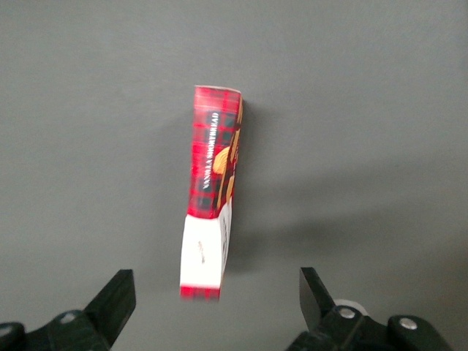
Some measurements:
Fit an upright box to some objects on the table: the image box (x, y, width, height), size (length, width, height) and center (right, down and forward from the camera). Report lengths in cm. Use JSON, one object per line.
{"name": "red shortbread box", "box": [180, 86, 63, 213], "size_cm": [20.4, 4.5, 10.8], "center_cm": [-2.2, 1.5, 31.5]}

